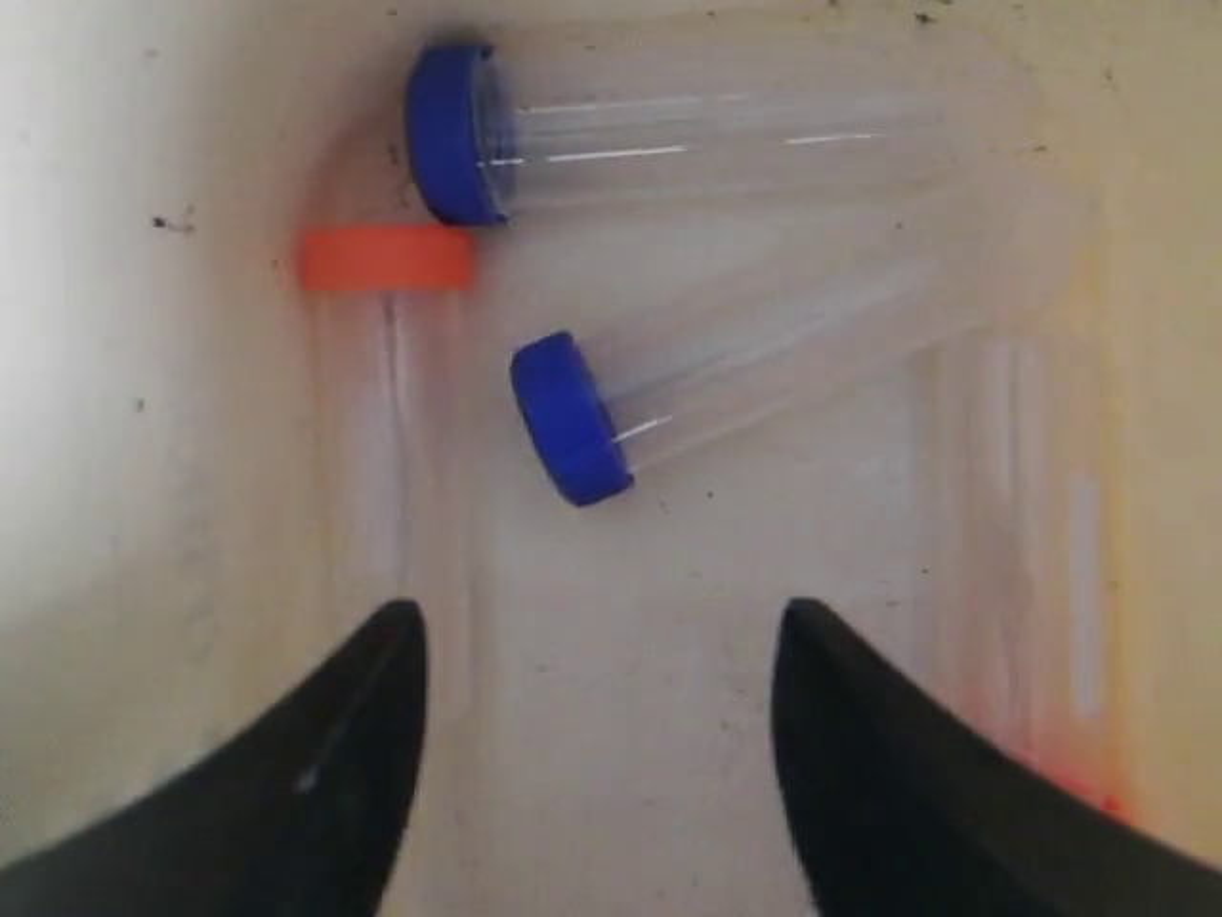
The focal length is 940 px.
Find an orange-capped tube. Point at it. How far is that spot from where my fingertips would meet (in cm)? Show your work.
Where the fingertips would meet: at (604, 668), depth ≈ 12.0 cm
Orange-capped tube: at (382, 256), depth ≈ 19.1 cm
Ahead = object depth - fingertip depth = 19.1 - 12.0 = 7.1 cm
Right of the fingertips ≈ -4.5 cm
Down from the fingertips ≈ -6.5 cm
Total distance = sqrt(ahead^2 + right^2 + down^2) = sqrt(7.1^2 + (-4.5)^2 + (-6.5)^2) = 10.6 cm
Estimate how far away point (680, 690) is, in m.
0.207
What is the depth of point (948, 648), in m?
0.199
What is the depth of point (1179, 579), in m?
0.193
